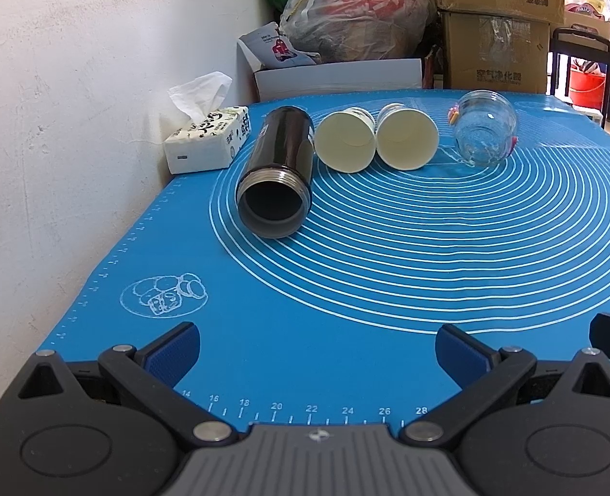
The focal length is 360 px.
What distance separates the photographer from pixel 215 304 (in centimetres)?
25.9

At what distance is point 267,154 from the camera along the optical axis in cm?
30.9

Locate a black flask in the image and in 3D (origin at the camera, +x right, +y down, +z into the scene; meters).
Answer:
(278, 167), at (-0.022, -0.066, 0.291)

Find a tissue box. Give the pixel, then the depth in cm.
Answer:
(208, 143), 43.5 cm

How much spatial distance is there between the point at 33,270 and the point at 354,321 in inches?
11.21

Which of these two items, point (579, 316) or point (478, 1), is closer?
point (579, 316)

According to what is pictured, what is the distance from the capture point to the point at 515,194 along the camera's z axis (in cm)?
31.4

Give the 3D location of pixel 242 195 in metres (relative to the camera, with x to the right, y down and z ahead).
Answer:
(-0.051, -0.042, 0.288)

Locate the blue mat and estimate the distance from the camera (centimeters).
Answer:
(366, 312), 23.2 centimeters

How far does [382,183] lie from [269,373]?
0.237 meters

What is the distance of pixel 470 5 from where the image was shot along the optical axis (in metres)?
0.517

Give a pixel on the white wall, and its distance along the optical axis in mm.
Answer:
(53, 94), 267 mm

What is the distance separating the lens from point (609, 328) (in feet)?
0.366

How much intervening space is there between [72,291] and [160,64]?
1.081 ft

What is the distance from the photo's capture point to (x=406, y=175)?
1.226 feet

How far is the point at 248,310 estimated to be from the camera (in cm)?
24.9

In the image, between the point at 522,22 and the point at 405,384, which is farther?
the point at 522,22

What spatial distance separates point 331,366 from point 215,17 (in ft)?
2.146

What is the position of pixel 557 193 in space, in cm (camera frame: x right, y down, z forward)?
(26.1, -5.6, 30.5)

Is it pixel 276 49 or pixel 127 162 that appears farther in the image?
pixel 276 49

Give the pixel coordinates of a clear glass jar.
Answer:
(484,134)

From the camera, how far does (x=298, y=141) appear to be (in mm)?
342
